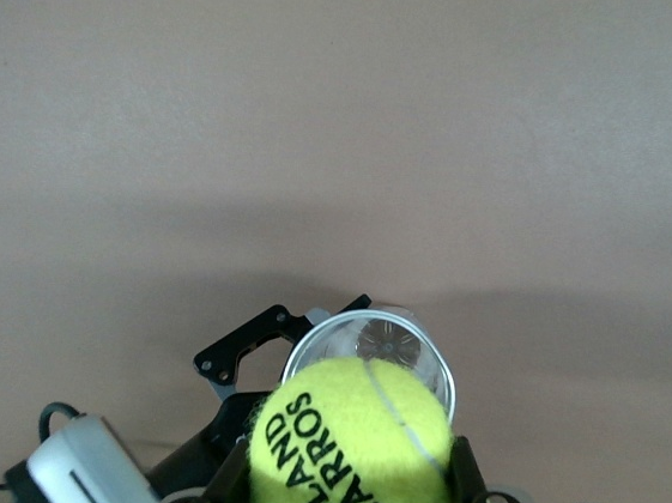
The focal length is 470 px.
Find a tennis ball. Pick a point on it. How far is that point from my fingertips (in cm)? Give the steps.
Where the fingertips would meet: at (353, 456), depth ≈ 16.4 cm
Tennis ball: at (352, 436), depth ≈ 12.3 cm
Ahead = object depth − fingertip depth = 12.3 − 16.4 = -4.1 cm
Right of the fingertips ≈ 0.3 cm
Down from the fingertips ≈ -2.0 cm
Total distance = √(ahead² + right² + down²) = √((-4.1)² + 0.3² + (-2.0)²) = 4.6 cm
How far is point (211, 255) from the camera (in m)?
0.408
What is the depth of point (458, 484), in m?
0.125
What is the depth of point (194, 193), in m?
0.397
